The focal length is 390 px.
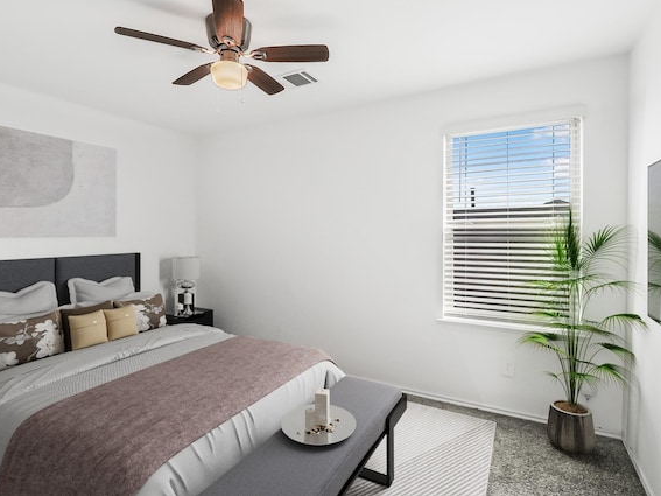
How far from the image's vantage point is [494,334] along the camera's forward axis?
10.1 feet

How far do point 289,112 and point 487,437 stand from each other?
10.6 feet

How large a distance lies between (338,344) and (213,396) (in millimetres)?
1910

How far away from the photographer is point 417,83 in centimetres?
308

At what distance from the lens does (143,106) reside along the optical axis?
11.7 ft

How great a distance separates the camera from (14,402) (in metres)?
1.99

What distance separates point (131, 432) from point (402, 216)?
2.56 m

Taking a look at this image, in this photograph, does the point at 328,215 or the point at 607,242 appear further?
the point at 328,215

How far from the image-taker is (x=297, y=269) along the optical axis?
4.02 m

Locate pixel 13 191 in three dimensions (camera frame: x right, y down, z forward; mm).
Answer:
(-2533, -448, 3086)

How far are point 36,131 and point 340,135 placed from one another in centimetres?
261

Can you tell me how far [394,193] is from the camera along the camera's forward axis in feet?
11.4

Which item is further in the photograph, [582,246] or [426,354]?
[426,354]

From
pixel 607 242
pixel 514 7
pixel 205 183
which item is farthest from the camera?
pixel 205 183

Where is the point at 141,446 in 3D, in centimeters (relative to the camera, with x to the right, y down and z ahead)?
(-77, 81, 158)

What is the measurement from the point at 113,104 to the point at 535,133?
3.59m

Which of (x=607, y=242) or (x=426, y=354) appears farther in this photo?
(x=426, y=354)

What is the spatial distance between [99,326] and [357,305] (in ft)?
7.02

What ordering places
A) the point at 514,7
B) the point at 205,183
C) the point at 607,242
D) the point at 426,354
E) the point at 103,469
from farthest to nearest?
the point at 205,183 → the point at 426,354 → the point at 607,242 → the point at 514,7 → the point at 103,469

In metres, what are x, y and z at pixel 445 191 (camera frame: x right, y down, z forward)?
(0.97, -0.47, 3.28)

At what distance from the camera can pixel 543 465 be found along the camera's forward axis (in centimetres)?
239

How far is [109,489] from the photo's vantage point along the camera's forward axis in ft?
4.72

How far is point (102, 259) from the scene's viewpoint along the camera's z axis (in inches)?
145
